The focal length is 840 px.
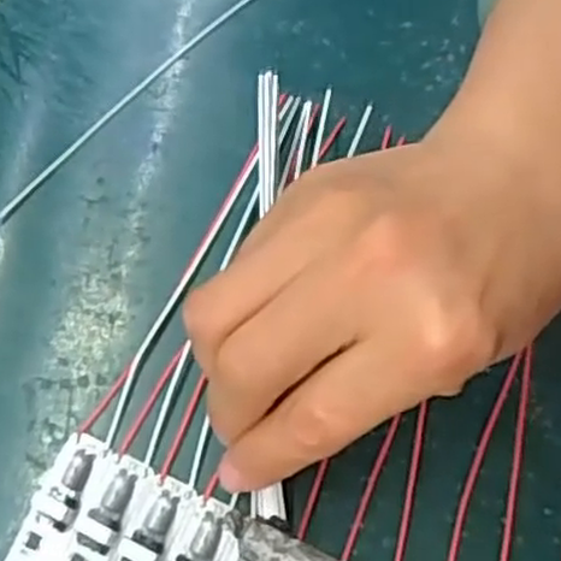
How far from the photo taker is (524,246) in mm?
231

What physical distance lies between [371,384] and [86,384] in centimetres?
10.6

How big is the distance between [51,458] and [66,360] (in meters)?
0.03

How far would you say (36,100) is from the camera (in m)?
0.31

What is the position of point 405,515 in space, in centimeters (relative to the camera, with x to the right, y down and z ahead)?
(3.7, 7.0, 27.0)

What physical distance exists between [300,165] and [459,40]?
7.9 centimetres

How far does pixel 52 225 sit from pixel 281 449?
0.12 meters

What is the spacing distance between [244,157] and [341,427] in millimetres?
120

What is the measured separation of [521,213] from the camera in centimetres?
23.7

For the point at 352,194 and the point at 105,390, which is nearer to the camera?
the point at 352,194

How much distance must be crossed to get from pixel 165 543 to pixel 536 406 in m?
0.12

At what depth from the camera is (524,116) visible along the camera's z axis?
10.00 inches

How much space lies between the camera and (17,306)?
0.29m

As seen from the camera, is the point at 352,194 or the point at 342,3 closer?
the point at 352,194

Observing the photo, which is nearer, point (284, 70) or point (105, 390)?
point (105, 390)

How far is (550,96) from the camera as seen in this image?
0.26 meters

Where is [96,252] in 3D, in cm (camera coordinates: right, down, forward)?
(-6.5, -1.0, 29.5)

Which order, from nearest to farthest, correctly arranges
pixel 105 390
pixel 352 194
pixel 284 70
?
1. pixel 352 194
2. pixel 105 390
3. pixel 284 70

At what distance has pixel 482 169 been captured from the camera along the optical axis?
244 millimetres

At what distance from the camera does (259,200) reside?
0.29 m

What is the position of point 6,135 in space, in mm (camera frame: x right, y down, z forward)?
(-104, -55, 309)

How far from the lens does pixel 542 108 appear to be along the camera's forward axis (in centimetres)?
25.4

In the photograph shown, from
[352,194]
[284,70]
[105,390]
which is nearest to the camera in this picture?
[352,194]
